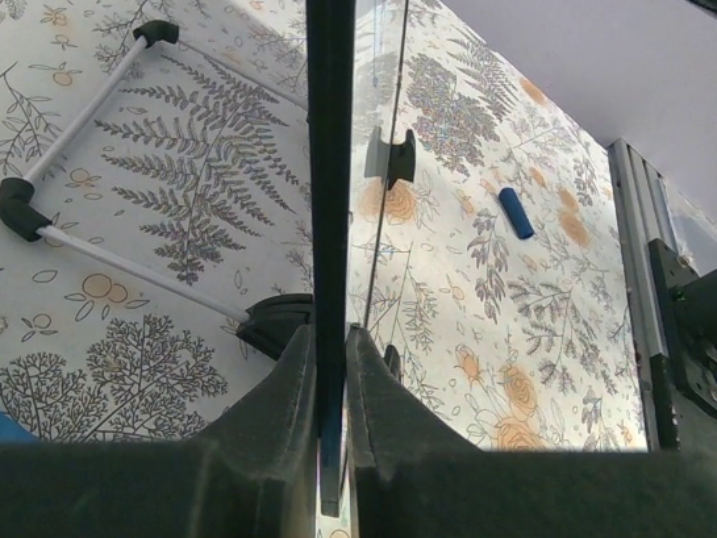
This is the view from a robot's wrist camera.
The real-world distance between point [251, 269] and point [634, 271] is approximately forty-two centimetres.
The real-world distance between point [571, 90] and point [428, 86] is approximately thirty-one centimetres.
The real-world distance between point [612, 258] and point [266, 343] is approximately forty centimetres.
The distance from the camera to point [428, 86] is forty-nine centimetres.
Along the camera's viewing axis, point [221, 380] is twenty-two centimetres out.
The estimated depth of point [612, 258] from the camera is fifty-two centimetres.
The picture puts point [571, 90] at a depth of seventy-two centimetres.
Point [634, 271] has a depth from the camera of fifty-four centimetres.
